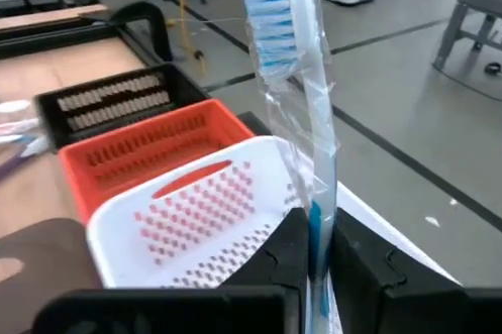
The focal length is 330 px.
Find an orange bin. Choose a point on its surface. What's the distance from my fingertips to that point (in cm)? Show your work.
Where the fingertips would meet: pixel (314, 220), depth ≈ 10.9 cm
Orange bin: pixel (113, 161), depth ≈ 30.4 cm
Forward = object depth - fingertip depth = 30.4 - 10.9 = 19.5 cm
Right of the fingertips ≈ -16.9 cm
Down from the fingertips ≈ -2.2 cm
Straight-line distance = √(forward² + right² + down²) = √(19.5² + (-16.9)² + (-2.2)²) = 25.9 cm
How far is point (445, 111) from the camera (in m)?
2.009
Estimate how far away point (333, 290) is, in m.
0.091
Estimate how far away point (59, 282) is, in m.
0.218
